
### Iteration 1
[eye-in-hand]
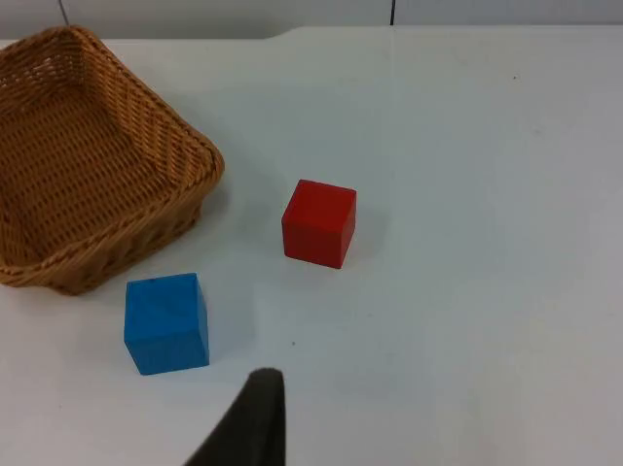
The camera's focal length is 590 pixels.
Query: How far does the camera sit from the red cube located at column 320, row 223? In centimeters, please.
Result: 46.1

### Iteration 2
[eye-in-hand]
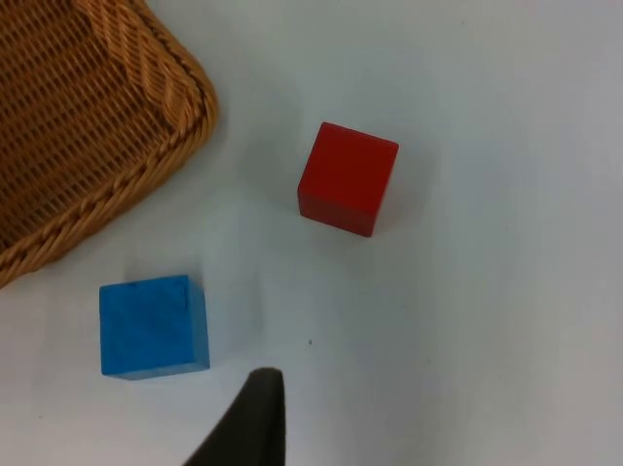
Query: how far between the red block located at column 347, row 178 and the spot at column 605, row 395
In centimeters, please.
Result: 20.4
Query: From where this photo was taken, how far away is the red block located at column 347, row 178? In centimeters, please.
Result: 35.2
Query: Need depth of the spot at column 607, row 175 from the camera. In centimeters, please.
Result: 40.3
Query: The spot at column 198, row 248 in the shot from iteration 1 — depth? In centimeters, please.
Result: 51.0

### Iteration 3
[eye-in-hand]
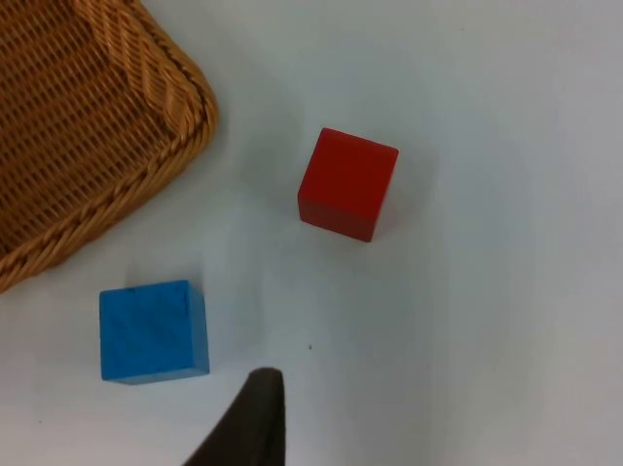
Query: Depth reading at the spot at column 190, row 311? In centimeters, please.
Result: 33.4
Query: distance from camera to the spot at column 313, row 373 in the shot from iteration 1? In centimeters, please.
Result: 43.3
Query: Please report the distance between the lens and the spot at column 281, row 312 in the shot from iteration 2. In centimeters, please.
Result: 37.9
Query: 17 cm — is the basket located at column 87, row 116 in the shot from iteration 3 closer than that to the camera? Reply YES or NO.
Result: NO.
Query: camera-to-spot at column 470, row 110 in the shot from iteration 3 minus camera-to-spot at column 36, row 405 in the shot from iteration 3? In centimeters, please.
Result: 5.5
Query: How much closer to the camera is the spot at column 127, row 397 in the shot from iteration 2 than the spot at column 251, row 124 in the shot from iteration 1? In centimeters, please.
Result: 25.0
